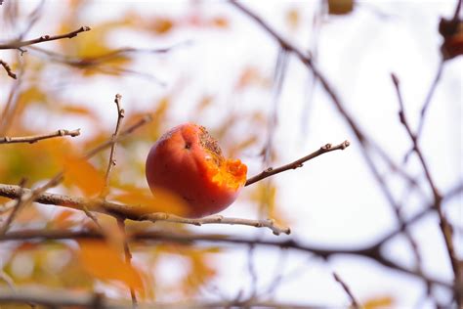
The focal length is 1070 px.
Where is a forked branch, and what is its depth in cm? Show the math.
Pixel: (297, 162)
Edges: (246, 182), (348, 142)
Size in pixels = sqrt((348 - 246)^2 + (182 - 142)^2) = 110 px
Actual size: about 7.6 cm
Distance = focal length * actual size / size in pixels = 1070 * 7.6 / 110 = 73.9 cm
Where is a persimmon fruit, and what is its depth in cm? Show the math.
Pixel: (194, 170)
Edges: (155, 143), (235, 198)
Size in pixels = sqrt((235 - 155)^2 + (198 - 143)^2) = 97 px
Actual size: about 7.0 cm
Distance = focal length * actual size / size in pixels = 1070 * 7.0 / 97 = 77.2 cm
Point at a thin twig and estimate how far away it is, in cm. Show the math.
Pixel: (433, 188)
Edges: (392, 74), (460, 303)
Size in pixels = sqrt((460 - 392)^2 + (303 - 74)^2) = 239 px
Actual size: about 16.1 cm
Distance = focal length * actual size / size in pixels = 1070 * 16.1 / 239 = 72.1 cm
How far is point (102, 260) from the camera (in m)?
0.577
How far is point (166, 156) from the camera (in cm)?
76.8
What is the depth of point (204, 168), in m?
0.770
